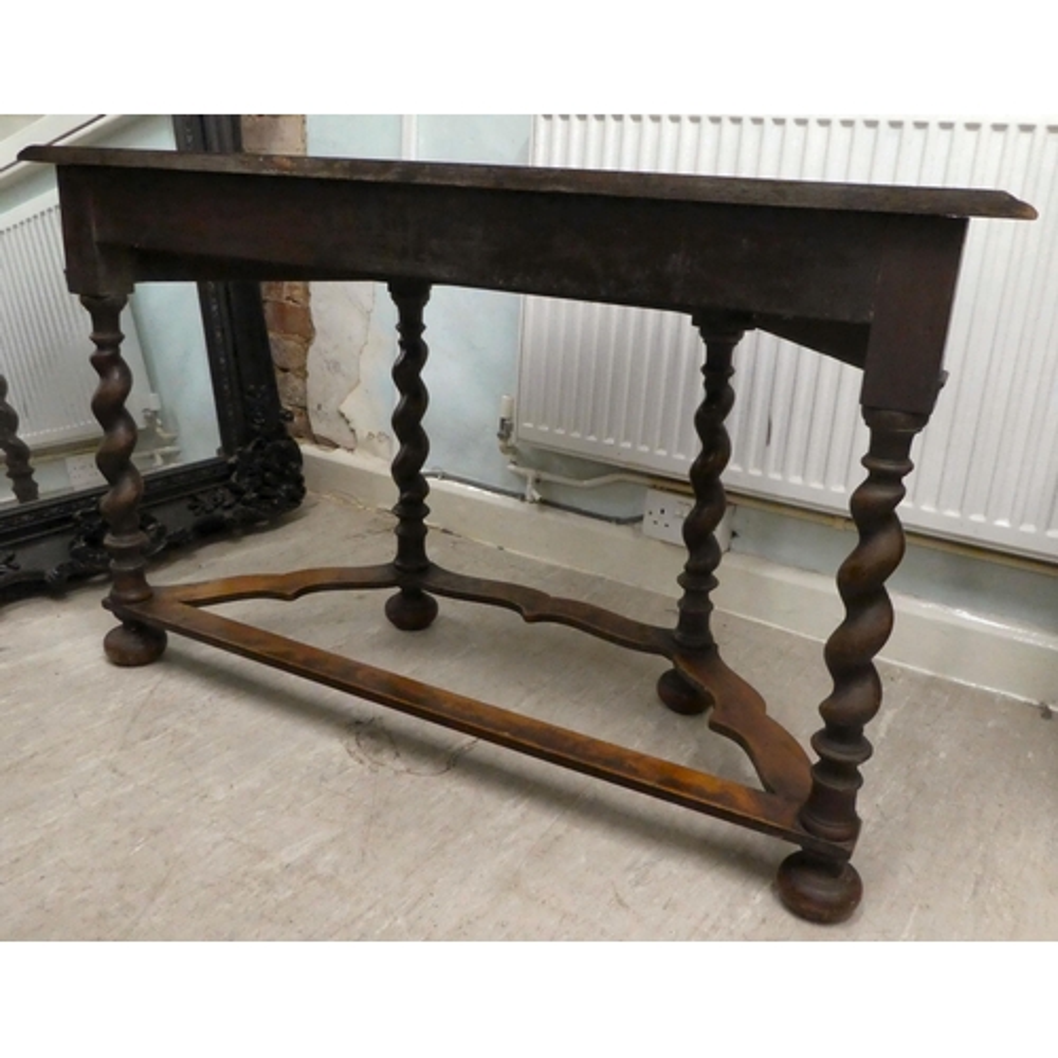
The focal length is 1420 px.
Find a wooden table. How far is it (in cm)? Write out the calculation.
Position in the image: (597, 257)
Edges: (22, 155), (902, 544)
Span in pixels = sqrt((902 - 22)^2 + (544 - 155)^2) = 962 px
Actual span: about 105.0 cm
Depth = focal length * actual span / span in pixels = 1420 * 105.0 / 962 = 155.0 cm
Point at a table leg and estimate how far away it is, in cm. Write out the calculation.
Position in the image: (853, 676)
Edges: (815, 921), (896, 413)
Span in pixels = sqrt((896 - 815)^2 + (921 - 413)^2) = 514 px
Actual span: about 54.6 cm
Depth = focal length * actual span / span in pixels = 1420 * 54.6 / 514 = 150.8 cm
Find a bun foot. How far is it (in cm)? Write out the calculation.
Position in the image: (819, 887)
Edges: (777, 874), (860, 900)
Span in pixels = sqrt((860 - 777)^2 + (900 - 874)^2) = 87 px
Actual span: about 9.6 cm
Depth = focal length * actual span / span in pixels = 1420 * 9.6 / 87 = 156.7 cm
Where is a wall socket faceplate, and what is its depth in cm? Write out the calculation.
Position in the image: (673, 517)
Edges: (644, 508), (728, 534)
Span in pixels = sqrt((728 - 644)^2 + (534 - 508)^2) = 88 px
Actual span: about 14.8 cm
Depth = focal length * actual span / span in pixels = 1420 * 14.8 / 88 = 238.8 cm
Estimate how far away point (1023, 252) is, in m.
1.875
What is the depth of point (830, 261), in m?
1.379
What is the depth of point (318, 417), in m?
2.841
